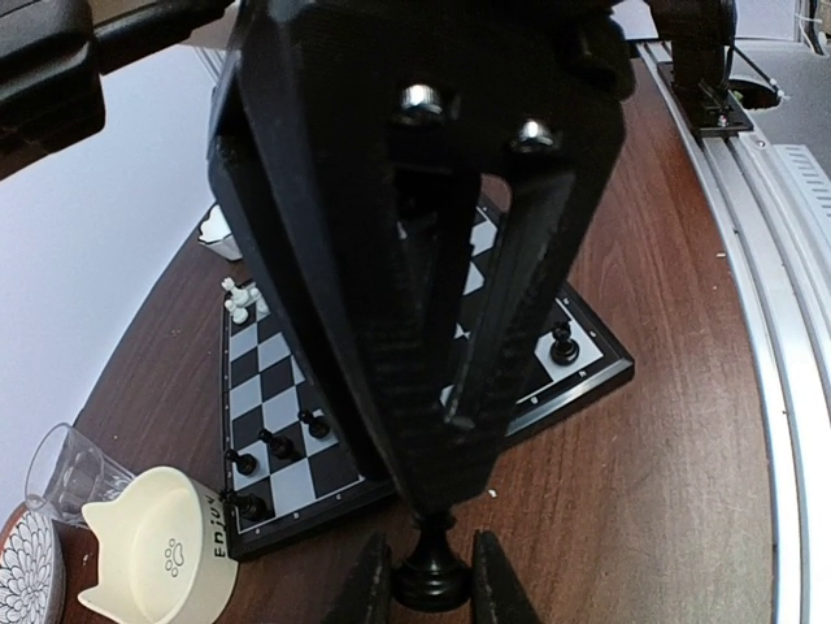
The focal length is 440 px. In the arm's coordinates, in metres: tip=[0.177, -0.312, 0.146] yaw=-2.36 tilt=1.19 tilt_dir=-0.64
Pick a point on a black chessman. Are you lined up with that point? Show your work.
Black chessman: pixel (431, 577)
Spot straight below the gripper: (432, 551)
Offset right in the image: about 0.003 m
Offset up in the image: about -0.007 m
Image right, in the arm's axes = (cos(yaw), sin(yaw)) = (cos(-2.36), sin(-2.36)) = (-0.710, -0.704)
Image up, in the arm's axes = (-sin(yaw), cos(yaw)) = (0.704, -0.710)
Move = offset right * image right + offset up * image up = 0.003 * (-0.710, -0.704) + (-0.007) * (0.704, -0.710) = (-0.007, 0.003) m
New position = tip + move = (0.177, -0.312) + (-0.007, 0.003) = (0.170, -0.309) m
Distance to move = sqrt((-0.007)^2 + 0.003^2) = 0.008 m
Lined up (within 0.02 m)? 0.008 < 0.02, so yes
